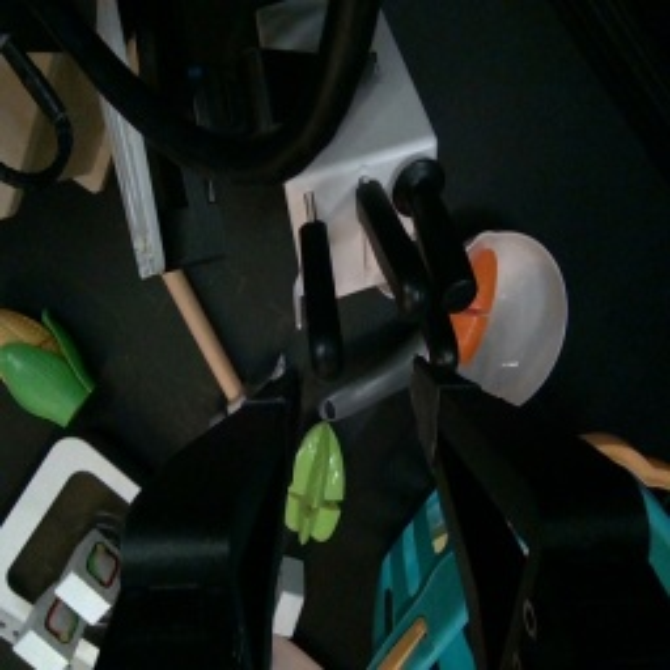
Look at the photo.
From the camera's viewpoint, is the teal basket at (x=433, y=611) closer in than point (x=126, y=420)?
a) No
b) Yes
b
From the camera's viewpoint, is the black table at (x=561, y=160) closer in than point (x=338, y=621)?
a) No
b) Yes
b
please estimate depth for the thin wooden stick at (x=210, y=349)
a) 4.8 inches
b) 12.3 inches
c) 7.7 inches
b
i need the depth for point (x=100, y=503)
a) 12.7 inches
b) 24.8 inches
a
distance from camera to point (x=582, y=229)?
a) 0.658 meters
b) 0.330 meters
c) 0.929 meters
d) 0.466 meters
b
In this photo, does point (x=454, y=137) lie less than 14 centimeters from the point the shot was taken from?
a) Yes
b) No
b
